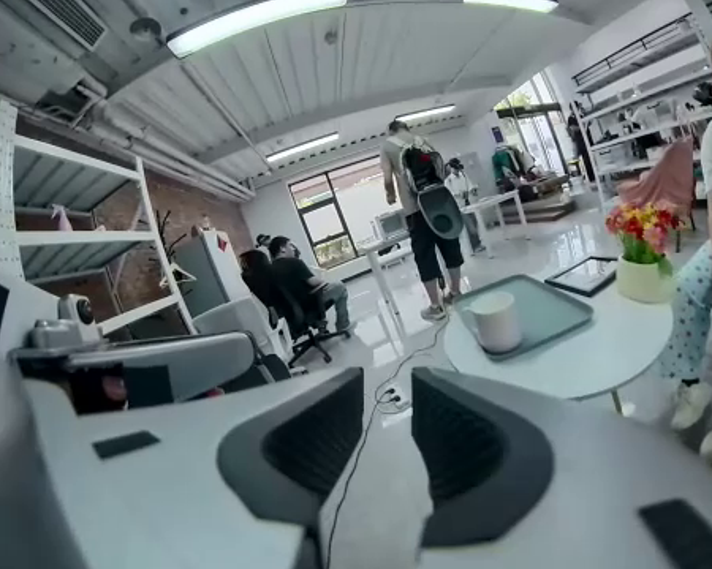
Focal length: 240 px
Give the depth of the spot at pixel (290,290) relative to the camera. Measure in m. Its depth is about 2.05m.
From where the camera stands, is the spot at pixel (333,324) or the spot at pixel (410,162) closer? Looks like the spot at pixel (410,162).
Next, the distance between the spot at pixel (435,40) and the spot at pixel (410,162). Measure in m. Just about 2.02m.
